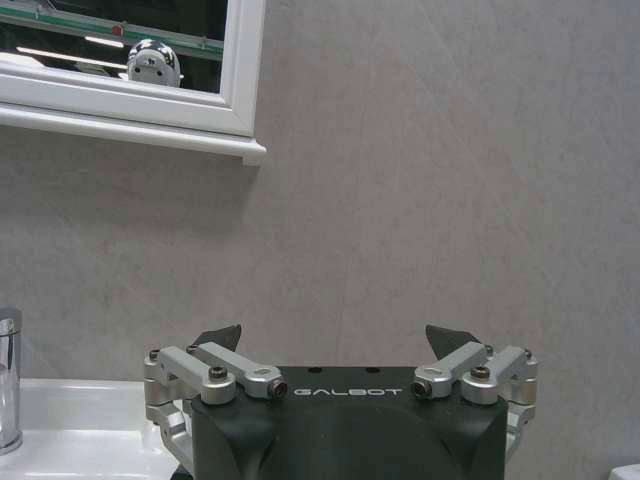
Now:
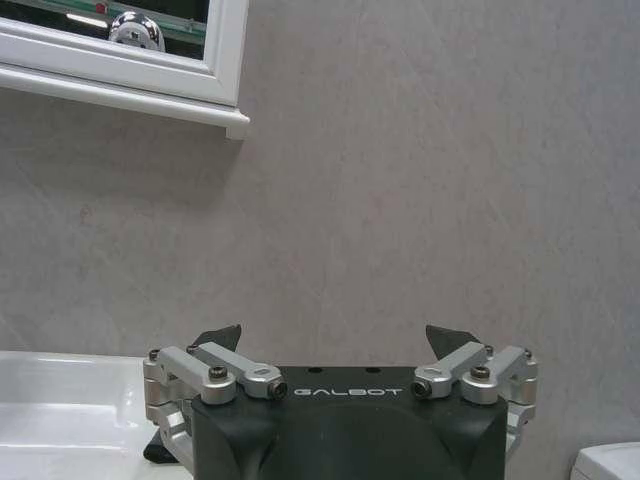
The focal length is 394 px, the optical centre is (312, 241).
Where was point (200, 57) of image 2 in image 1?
[216, 90]
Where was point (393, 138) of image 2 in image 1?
[408, 158]
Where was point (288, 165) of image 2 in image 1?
[304, 189]
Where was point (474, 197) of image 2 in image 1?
[491, 213]
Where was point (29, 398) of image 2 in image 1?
[58, 425]
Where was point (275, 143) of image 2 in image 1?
[291, 168]
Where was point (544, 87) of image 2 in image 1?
[560, 100]
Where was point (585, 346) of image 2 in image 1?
[612, 361]
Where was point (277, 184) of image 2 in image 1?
[294, 208]
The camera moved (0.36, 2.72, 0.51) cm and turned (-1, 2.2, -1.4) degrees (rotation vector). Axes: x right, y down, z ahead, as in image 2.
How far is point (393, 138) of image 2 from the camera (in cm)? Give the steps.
Match in image 1: (408, 158)
Lens distortion: small
Corrected for the turn = (408, 158) rotated by (1, -2.2, 1.4) degrees = (395, 154)
Parallax in y = 154 - 138 = 16 px
Pixels from centre = 154 - 241 = -87 px
Depth = (focal length * move down - pixels from centre * move ahead) / parallax = (394 * 2.72 - (-87) * 0.51) / 16 = (1071.68 - (-44.37)) / 16 = 1116.05 / 16 = 69.8 cm
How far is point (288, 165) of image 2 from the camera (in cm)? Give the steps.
Match in image 1: (304, 189)
Lens distortion: small
Corrected for the turn = (304, 189) rotated by (1, -2.2, 1.4) degrees = (290, 182)
Parallax in y = 182 - 165 = 17 px
Pixels from centre = 182 - 241 = -59 px
Depth = (focal length * move down - pixels from centre * move ahead) / parallax = (394 * 2.72 - (-59) * 0.51) / 17 = (1071.68 - (-30.09)) / 17 = 1101.77 / 17 = 64.8 cm
